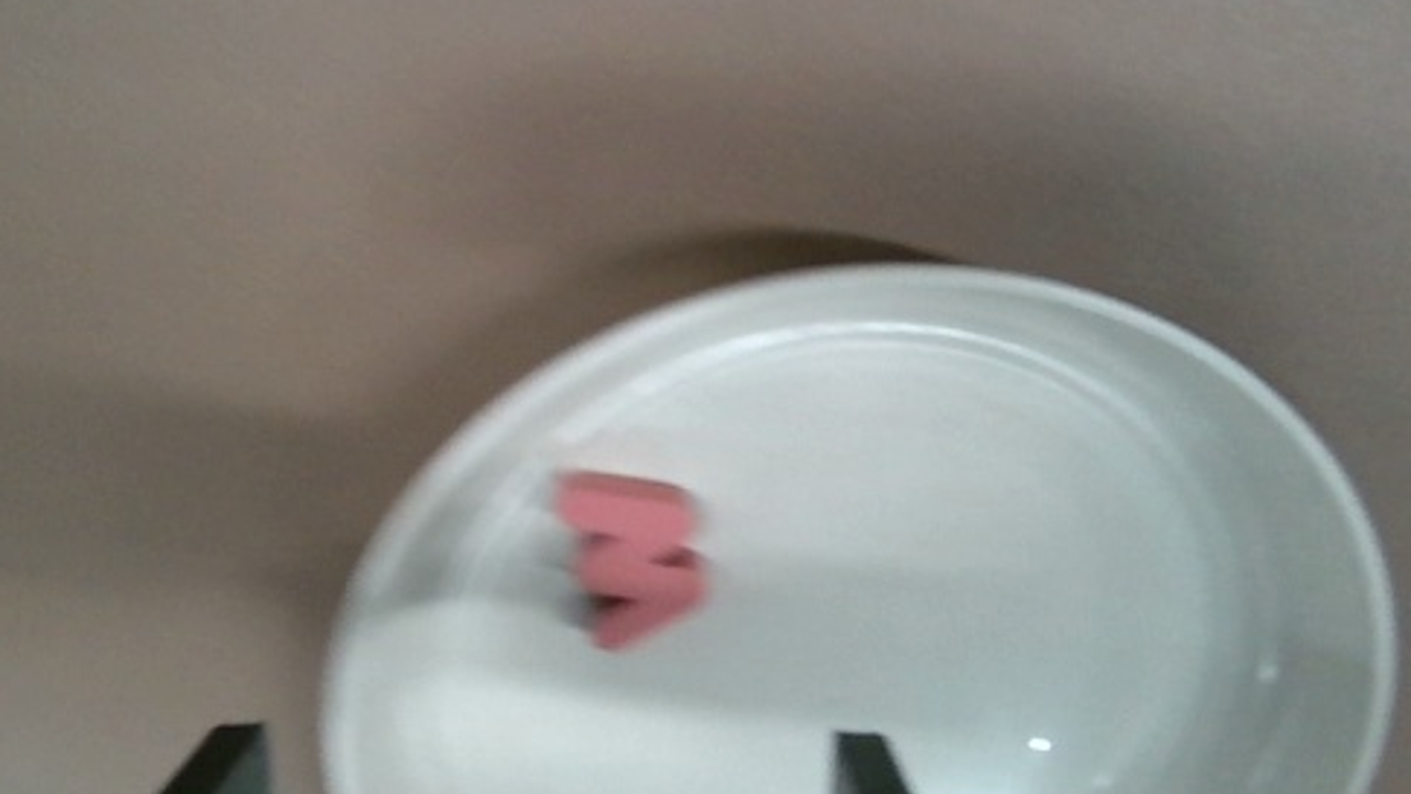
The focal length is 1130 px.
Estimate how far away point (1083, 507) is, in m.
0.213
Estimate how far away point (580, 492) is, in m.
0.205
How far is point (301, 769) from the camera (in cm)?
24.3
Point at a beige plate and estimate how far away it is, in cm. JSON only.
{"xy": [1089, 507], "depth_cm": 21.3}
